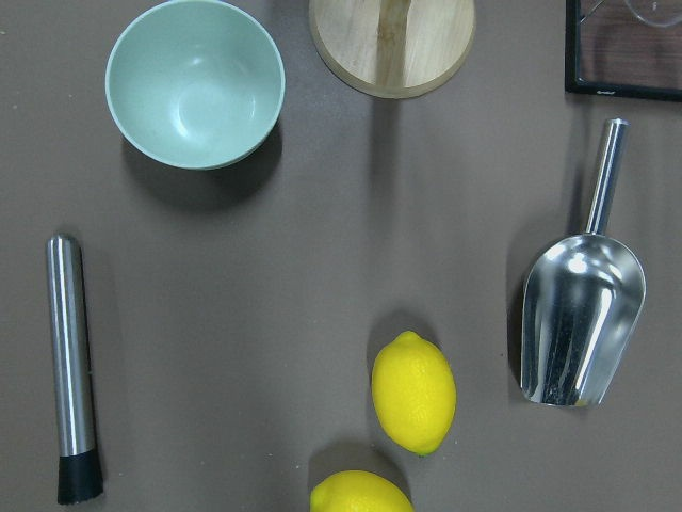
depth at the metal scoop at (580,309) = 0.406 m.
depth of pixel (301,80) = 0.437 m.
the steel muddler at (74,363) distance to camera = 0.385 m.
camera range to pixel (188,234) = 0.419 m.
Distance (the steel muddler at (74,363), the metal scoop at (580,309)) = 0.408 m.
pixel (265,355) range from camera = 0.413 m.
